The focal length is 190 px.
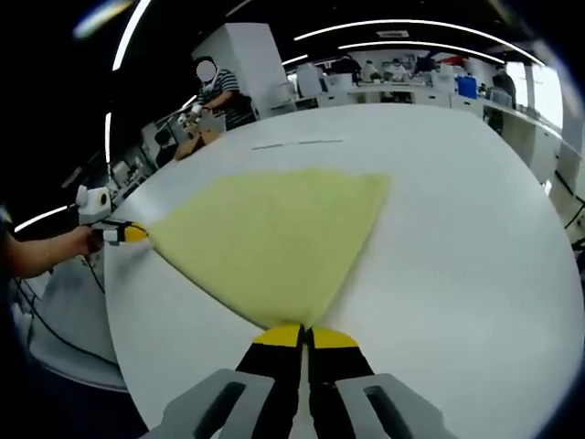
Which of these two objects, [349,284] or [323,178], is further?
[323,178]

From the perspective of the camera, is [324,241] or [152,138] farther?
[152,138]

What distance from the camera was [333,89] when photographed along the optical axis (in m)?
1.835

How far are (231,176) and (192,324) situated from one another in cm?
31.9

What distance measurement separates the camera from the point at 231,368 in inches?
4.47

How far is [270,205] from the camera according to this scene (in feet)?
0.782

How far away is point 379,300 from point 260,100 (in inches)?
121.47

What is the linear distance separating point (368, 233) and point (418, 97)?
7.308 ft

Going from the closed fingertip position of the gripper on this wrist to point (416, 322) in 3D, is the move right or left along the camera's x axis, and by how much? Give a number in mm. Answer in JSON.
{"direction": "right", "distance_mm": 64}

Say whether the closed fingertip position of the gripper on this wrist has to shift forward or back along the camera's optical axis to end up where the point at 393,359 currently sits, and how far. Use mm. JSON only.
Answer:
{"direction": "back", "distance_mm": 36}

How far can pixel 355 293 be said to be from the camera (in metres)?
0.133

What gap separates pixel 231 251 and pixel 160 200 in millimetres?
498

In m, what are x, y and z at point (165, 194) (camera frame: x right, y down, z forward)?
(-0.458, -0.138, 0.523)

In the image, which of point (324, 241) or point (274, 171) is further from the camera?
point (274, 171)

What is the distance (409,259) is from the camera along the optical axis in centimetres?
13.6

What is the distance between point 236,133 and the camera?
97.2 cm

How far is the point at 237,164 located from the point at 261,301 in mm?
419

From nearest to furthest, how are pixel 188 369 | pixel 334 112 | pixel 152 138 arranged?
1. pixel 188 369
2. pixel 334 112
3. pixel 152 138

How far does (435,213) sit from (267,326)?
0.598 feet

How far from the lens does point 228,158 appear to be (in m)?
0.546

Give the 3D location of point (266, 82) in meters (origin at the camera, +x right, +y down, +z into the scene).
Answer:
(-0.566, -2.397, 2.312)

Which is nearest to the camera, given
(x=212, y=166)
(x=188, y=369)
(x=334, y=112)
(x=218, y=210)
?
(x=188, y=369)

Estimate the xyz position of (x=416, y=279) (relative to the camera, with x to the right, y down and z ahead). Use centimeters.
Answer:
(8.4, 3.2, 12.3)

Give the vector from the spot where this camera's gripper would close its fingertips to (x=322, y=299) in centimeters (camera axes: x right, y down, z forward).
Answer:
(0.3, -1.0, 0.4)

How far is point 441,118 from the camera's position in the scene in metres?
0.414

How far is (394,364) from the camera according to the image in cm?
9.0

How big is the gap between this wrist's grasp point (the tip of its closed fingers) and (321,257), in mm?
49
